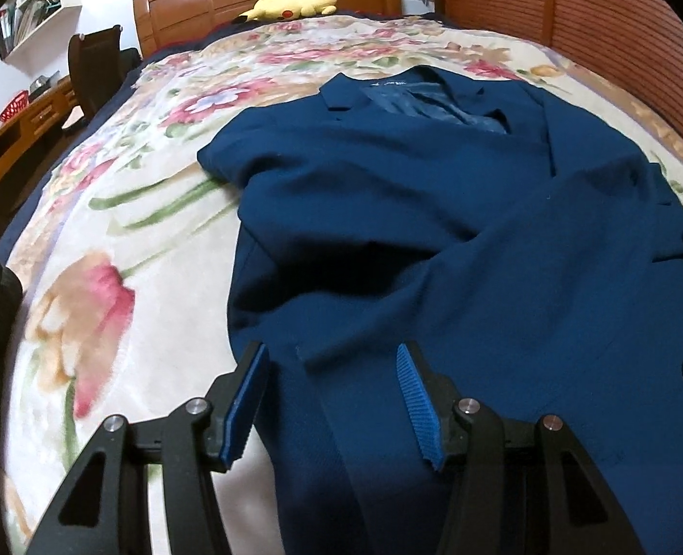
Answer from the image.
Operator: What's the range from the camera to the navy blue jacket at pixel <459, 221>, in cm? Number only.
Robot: 13.7
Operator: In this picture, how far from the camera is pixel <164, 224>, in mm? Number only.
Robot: 210
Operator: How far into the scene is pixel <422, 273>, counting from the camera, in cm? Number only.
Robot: 12.7
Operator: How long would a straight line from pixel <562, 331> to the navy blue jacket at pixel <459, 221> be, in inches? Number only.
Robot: 2.9
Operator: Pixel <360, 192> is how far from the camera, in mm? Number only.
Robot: 137
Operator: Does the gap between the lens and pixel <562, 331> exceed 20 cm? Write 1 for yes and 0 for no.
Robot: 0
